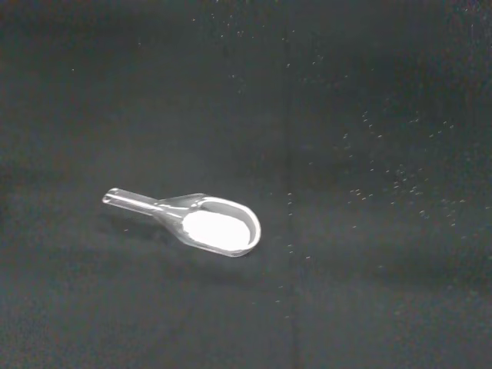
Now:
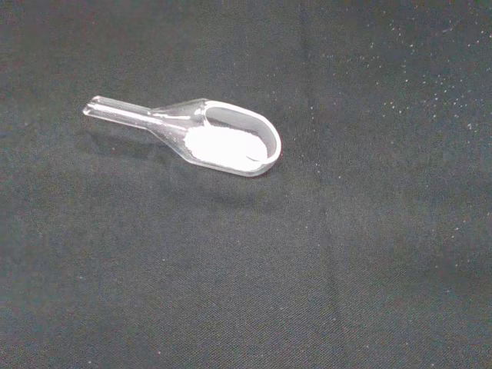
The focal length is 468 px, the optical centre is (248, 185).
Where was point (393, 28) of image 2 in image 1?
[366, 120]
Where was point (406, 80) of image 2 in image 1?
[372, 169]
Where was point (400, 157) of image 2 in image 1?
[361, 240]
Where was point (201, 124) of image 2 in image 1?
[197, 211]
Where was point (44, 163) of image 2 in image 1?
[70, 243]
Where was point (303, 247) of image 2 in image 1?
[274, 318]
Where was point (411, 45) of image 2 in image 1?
[380, 136]
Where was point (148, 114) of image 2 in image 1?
[155, 204]
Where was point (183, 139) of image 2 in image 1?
[181, 223]
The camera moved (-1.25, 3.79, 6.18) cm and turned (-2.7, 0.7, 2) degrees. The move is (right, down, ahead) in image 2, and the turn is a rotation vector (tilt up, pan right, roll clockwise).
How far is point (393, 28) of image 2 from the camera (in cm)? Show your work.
Match in image 1: (366, 120)
Lens distortion: small
Corrected for the turn = (366, 120) rotated by (2.7, -0.7, -2) degrees = (358, 94)
Shift in y = 94 - 28 = 66 px
Pixels from centre = 94 - 185 = -91 px
Depth = (focal length * move down - pixels from centre * move ahead) / shift = (468 * 3.79 - (-91) * 6.18) / 66 = (1773.72 - (-562.38)) / 66 = 2336.1 / 66 = 35.4 cm
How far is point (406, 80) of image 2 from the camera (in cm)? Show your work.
Match in image 1: (372, 169)
Lens distortion: small
Corrected for the turn = (372, 169) rotated by (2.7, -0.7, -2) degrees = (365, 143)
Shift in y = 143 - 80 = 63 px
Pixels from centre = 143 - 185 = -42 px
Depth = (focal length * move down - pixels from centre * move ahead) / shift = (468 * 3.79 - (-42) * 6.18) / 63 = (1773.72 - (-259.56)) / 63 = 2033.28 / 63 = 32.3 cm
